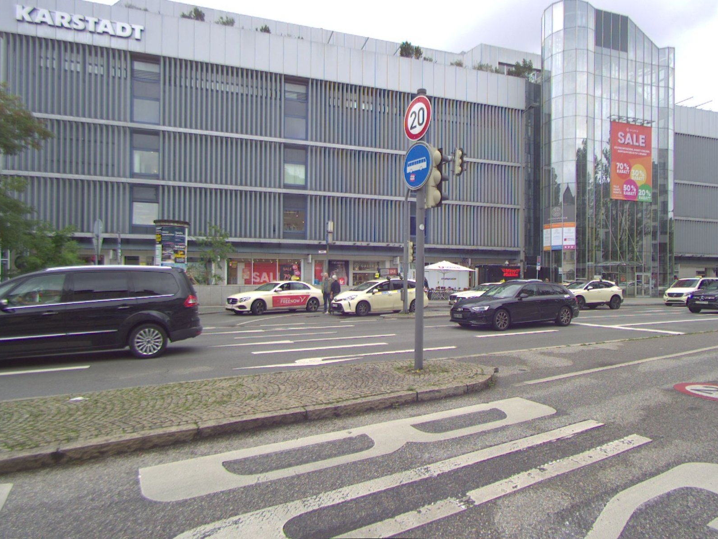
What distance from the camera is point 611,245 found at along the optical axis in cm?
3923

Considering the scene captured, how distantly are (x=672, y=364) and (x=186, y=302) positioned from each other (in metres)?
8.73

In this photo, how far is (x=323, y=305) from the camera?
20865 mm

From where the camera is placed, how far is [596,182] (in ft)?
127

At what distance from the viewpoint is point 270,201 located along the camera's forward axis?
36.3 meters

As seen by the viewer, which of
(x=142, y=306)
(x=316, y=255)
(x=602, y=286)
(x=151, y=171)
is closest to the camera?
(x=142, y=306)

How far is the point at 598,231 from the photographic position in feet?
127

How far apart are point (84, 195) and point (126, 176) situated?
10.4 feet

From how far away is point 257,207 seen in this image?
36.7 meters

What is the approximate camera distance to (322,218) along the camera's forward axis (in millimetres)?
38081

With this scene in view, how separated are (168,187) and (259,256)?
1212 centimetres

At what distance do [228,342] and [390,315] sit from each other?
7.77 m

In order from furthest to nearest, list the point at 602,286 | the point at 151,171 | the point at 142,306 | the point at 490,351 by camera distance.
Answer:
the point at 151,171
the point at 602,286
the point at 142,306
the point at 490,351

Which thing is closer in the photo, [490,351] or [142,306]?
[490,351]

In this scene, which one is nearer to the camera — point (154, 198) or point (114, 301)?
point (114, 301)

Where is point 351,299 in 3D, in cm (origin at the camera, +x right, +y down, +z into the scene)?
(-29, 123, 1865)

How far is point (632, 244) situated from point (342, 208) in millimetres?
26863

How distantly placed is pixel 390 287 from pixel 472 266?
19881 millimetres

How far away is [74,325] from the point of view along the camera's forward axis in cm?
794

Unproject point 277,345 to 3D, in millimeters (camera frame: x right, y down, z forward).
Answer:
(-1736, 1555, 9463)

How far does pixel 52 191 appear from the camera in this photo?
32151mm

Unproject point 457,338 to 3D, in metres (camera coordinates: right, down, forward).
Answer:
(2.37, 1.60, 10.51)

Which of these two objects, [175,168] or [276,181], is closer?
[175,168]
